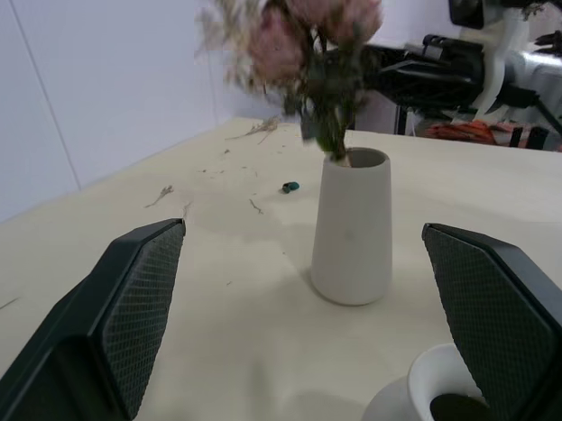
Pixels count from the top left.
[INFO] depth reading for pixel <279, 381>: 267 mm
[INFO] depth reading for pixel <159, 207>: 557 mm
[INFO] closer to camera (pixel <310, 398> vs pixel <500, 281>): pixel <500, 281>
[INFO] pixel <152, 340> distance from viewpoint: 77 mm
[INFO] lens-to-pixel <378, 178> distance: 283 mm
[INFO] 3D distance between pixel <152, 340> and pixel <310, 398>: 212 mm
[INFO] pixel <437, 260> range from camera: 96 mm
